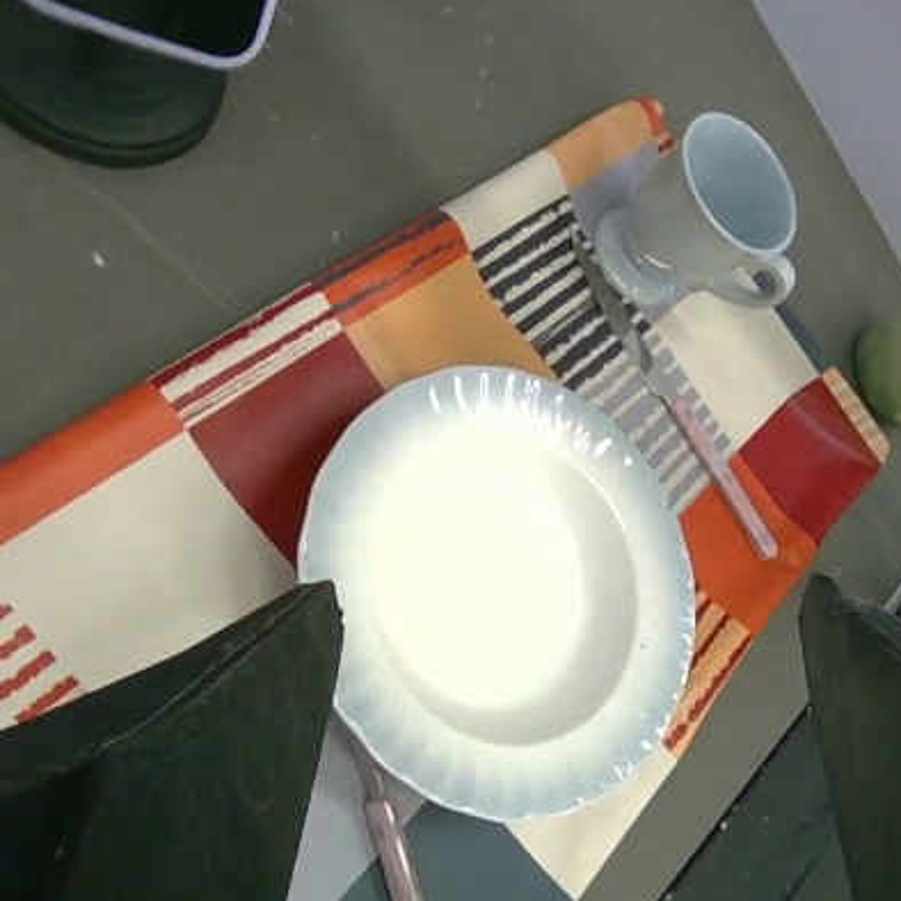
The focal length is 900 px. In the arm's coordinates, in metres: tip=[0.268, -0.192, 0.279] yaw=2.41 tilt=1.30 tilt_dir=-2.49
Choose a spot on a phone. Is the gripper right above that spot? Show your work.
Phone: pixel (195, 1)
Going straight down, the gripper lands at: (211, 736)
Gap right in the picture ≈ -0.067 m
Gap up in the picture ≈ 0.210 m
Picture right, in the arm's axes = (cos(yaw), sin(yaw)) = (cos(2.41), sin(2.41)) = (-0.744, 0.668)
Picture up, in the arm's axes = (-sin(yaw), cos(yaw)) = (-0.668, -0.744)
Move = gap right × picture right + gap up × picture up = -0.067 × (-0.744, 0.668) + 0.210 × (-0.668, -0.744) = (-0.090, -0.201) m
New position = tip + move = (0.268, -0.192) + (-0.090, -0.201) = (0.178, -0.393) m
Distance to move = √((-0.090)² + (-0.201)²) = 0.220 m
Lined up (within 0.02 m)? 0.220 ≥ 0.02, so no
